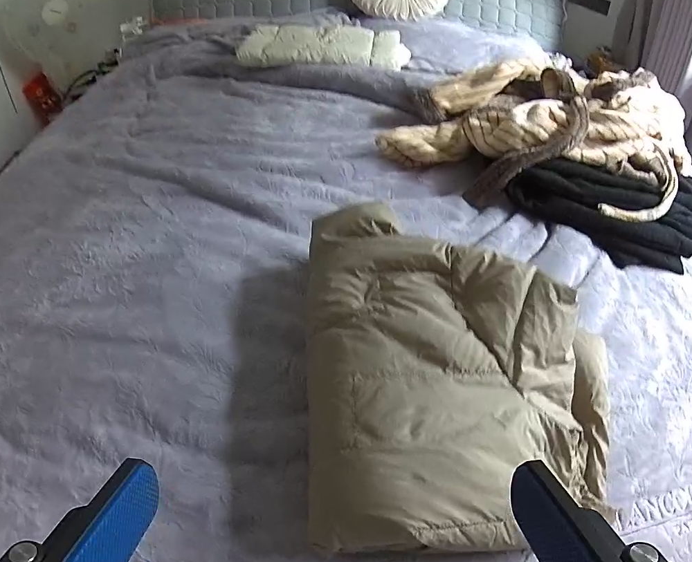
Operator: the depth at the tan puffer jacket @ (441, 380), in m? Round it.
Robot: 0.34 meters
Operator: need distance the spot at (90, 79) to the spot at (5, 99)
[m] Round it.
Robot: 0.47 meters
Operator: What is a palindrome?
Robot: A palindrome is a word or phrase that reads the same forwards and backwards.
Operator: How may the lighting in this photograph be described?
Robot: Daylight, brighter on the right side
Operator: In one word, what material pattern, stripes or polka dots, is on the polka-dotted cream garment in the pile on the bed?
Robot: Stripes
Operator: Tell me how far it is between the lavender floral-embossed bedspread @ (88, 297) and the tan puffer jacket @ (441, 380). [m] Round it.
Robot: 0.50 meters
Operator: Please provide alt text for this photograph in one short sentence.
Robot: A folded puffer garment and a heap of other clothing lie on a bed between the tips of a gripper.
